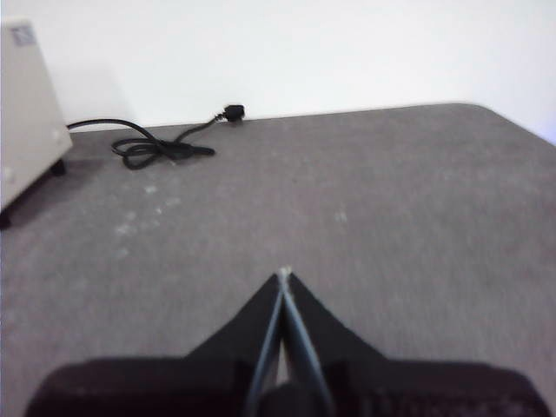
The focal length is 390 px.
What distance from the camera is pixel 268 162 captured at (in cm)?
56.0

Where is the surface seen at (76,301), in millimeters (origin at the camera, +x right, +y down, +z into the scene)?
(-174, 78, 329)

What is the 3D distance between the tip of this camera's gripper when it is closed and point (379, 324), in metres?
0.182

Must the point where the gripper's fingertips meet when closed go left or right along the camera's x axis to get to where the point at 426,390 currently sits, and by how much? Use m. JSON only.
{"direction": "right", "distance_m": 0.019}

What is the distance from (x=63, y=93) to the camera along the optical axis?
70.9 centimetres

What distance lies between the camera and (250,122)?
736 mm

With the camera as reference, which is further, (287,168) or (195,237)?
(287,168)

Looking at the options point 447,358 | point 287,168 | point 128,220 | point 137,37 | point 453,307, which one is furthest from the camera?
point 137,37

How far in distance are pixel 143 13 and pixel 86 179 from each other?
30.3 cm

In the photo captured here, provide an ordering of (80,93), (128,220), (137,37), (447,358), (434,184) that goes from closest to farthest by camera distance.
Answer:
(447,358) → (128,220) → (434,184) → (137,37) → (80,93)

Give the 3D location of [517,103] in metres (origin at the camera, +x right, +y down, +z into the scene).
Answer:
(0.455, -0.203, 0.770)

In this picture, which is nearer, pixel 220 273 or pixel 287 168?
pixel 220 273

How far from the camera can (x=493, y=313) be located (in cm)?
29.4

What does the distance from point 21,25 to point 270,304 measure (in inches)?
21.10

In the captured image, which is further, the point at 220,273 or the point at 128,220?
the point at 128,220

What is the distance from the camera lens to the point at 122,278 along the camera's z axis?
0.351m

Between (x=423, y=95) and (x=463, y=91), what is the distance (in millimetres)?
76

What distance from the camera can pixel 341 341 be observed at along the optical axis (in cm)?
8.5

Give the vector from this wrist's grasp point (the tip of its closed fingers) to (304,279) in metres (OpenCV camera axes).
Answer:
(0.017, 0.036, 0.204)

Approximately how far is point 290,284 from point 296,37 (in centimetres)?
65.0

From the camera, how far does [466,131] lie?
62.6cm

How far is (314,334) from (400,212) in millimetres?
355

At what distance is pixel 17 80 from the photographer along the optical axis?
18.03 inches

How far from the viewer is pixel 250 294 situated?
1.066ft

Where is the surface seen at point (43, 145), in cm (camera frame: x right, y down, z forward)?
(-30.9, -7.9, 50.2)

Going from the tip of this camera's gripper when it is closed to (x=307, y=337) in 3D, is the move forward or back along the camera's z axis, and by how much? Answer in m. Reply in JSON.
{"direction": "back", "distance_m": 0.047}

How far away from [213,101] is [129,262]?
439 millimetres
